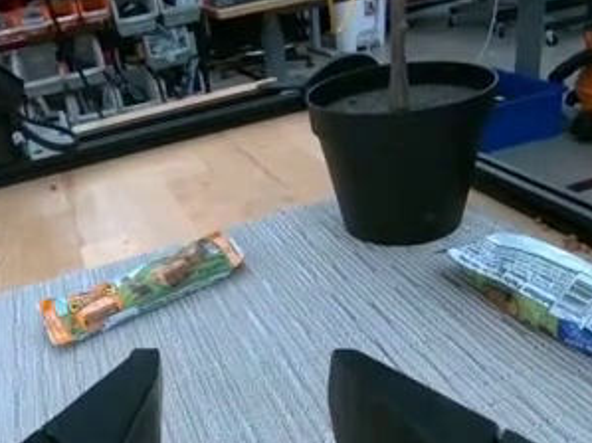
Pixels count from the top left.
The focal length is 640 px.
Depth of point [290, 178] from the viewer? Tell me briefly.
Point [290, 178] sits about 58.4cm away.
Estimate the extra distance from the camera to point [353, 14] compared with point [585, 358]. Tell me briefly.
Point [353, 14] sits 313.6cm further back.
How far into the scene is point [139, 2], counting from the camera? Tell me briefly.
About 209.2cm from the camera.
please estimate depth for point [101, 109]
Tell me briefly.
That's 213.4cm.
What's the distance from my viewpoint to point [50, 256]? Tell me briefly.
49.6cm or so.
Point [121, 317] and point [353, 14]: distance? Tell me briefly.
It comes to 330.0cm.
